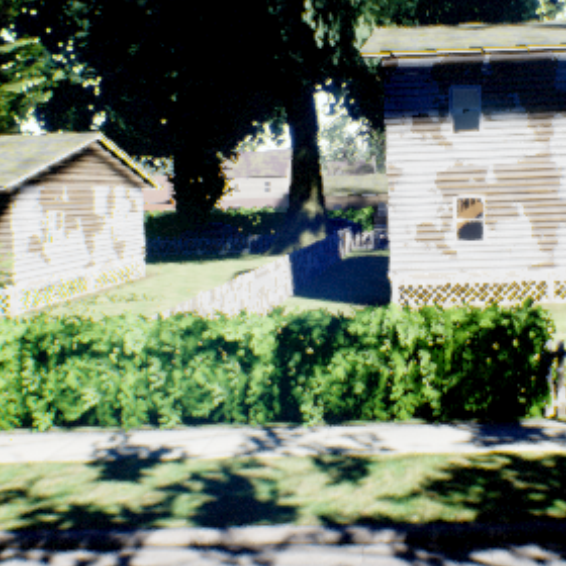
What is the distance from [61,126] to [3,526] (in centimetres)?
6478

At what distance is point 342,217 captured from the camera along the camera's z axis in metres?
59.0

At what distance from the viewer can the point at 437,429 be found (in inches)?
400

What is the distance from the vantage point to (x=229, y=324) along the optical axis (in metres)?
11.1

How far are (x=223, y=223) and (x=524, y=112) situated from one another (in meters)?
40.6

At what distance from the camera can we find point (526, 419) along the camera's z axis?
33.3ft

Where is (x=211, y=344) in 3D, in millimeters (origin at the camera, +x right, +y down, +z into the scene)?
(-1054, 912, 11173)

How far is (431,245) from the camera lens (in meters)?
20.3

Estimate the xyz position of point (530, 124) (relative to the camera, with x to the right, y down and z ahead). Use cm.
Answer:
(784, -503, 1898)

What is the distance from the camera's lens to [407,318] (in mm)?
10414

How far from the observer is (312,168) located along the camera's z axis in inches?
1585

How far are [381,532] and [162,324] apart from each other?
5.36 meters

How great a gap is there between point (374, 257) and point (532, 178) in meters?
18.4

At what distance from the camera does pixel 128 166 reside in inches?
1272

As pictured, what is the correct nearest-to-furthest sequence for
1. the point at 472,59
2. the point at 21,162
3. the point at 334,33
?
the point at 472,59
the point at 21,162
the point at 334,33

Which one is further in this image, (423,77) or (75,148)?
(75,148)

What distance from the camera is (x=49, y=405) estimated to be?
1259 cm

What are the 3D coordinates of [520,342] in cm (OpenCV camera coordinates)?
(380, 93, 998)

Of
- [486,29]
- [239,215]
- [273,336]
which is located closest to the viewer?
[273,336]

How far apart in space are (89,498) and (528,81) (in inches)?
651

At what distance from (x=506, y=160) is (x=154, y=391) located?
13.2 meters

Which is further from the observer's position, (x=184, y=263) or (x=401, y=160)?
(x=184, y=263)
